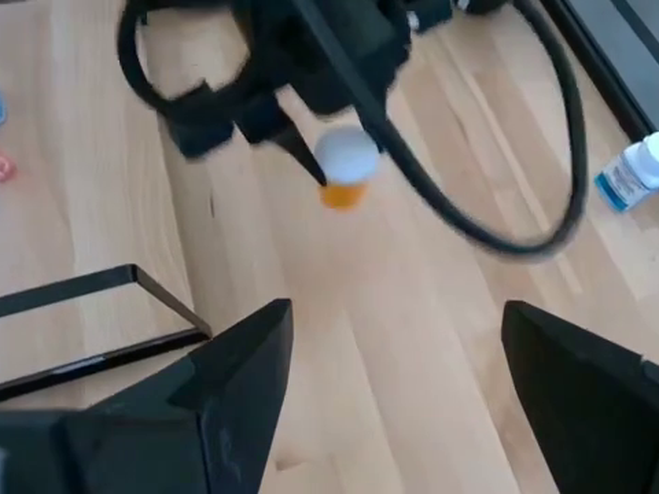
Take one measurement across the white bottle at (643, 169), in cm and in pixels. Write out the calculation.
Physical span ≈ 5.2 cm
Endpoints: (628, 147), (657, 190)
Apparent span = √((657 − 628)² + (190 − 147)²) = 52 px
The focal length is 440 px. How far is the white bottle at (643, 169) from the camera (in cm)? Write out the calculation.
Depth = focal length × physical span / apparent span = 440 × 5.2 / 52 = 44.0 cm
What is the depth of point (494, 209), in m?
0.473
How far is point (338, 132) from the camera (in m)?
0.319
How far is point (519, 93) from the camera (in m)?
0.540
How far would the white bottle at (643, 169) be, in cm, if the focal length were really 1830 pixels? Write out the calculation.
Depth = focal length × physical span / apparent span = 1830 × 5.2 / 52 = 183.0 cm
